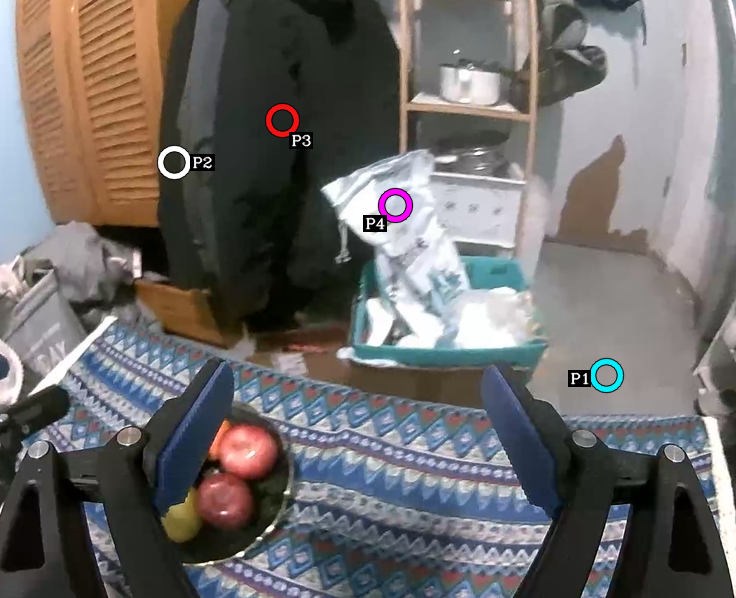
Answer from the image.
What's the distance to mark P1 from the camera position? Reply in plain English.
The camera sees mark P1 at a depth of 93.0 cm.

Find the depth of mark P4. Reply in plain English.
Relative to the camera, mark P4 sits at a depth of 63.4 cm.

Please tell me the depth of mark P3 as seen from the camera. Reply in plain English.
The camera's distance to mark P3 comes out to 55.6 cm.

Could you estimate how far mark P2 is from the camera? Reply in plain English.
Mark P2 sits 61.6 cm from the camera.

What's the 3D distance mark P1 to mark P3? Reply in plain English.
Mark P1 and mark P3 are 113.4 cm apart.

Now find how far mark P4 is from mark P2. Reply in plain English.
A straight line from mark P2 to mark P4 would be 46.5 cm long.

